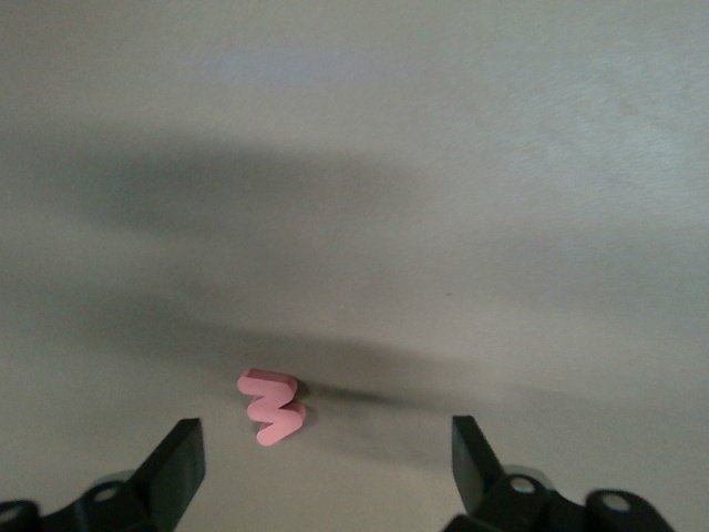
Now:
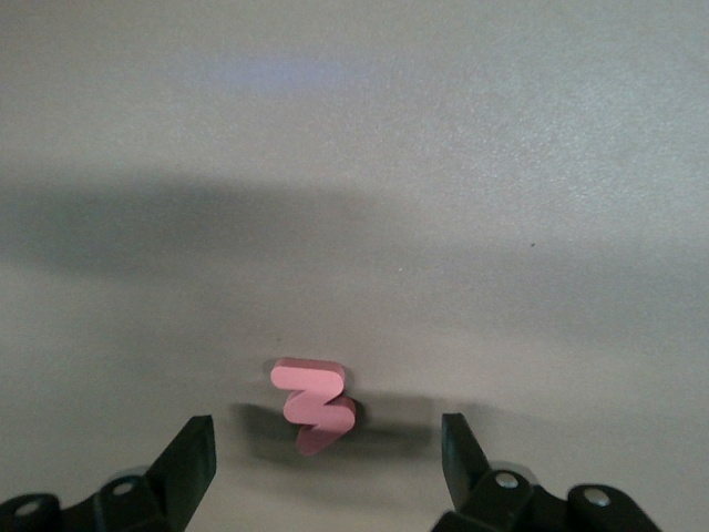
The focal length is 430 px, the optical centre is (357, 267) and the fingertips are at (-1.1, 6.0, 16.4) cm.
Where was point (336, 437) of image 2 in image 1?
[289, 432]
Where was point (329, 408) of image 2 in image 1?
[283, 411]
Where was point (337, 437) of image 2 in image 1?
[290, 432]
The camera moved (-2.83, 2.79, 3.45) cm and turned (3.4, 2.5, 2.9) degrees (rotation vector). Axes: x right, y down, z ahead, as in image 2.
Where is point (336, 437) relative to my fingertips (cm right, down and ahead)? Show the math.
Match in image 1: (289, 432)
Lens distortion: small
Corrected for the turn = (289, 432) rotated by (-3.4, -2.5, -2.9) degrees = (277, 467)
Parallax in x = 277 - 336 = -59 px
Pixels from centre = 277 - 357 = -80 px
Depth = (focal length * move right - pixels from centre * move ahead) / parallax = (430 * (-2.83) - (-80) * 3.45) / (-59) = (-1216.9 - (-276)) / (-59) = -940.9 / (-59) = 15.9 cm
Right of the camera = (x - centre x) * depth / focal length = (336 - 357) * 15.9 / 430 = -0.8 cm
Down from the camera = (y - centre y) * depth / focal length = (437 - 267) * 15.9 / 430 = 6.3 cm
Offset = (right, down, depth) - fingertips = (-0.8, 6.3, 15.9) - (-1.1, 6.0, 16.4) = (0.3, 0.3, -0.5) cm
Would closing now pinch that exact spot? yes
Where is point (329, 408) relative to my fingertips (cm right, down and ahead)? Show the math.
Match in image 1: (283, 411)
Lens distortion: small
Corrected for the turn = (283, 411) rotated by (-3.4, -2.5, -2.9) degrees = (270, 446)
Parallax in x = 270 - 329 = -59 px
Pixels from centre = 270 - 357 = -87 px
Depth = (focal length * move right - pixels from centre * move ahead) / parallax = (430 * (-2.83) - (-87) * 3.45) / (-59) = (-1216.9 - (-300.15)) / (-59) = -916.75 / (-59) = 15.5 cm
Right of the camera = (x - centre x) * depth / focal length = (329 - 357) * 15.5 / 430 = -1.0 cm
Down from the camera = (y - centre y) * depth / focal length = (408 - 267) * 15.5 / 430 = 5.1 cm
Offset = (right, down, depth) - fingertips = (-1.0, 5.1, 15.5) - (-1.1, 6.0, 16.4) = (0.1, -0.9, -0.9) cm
Would closing now pinch that exact spot? yes
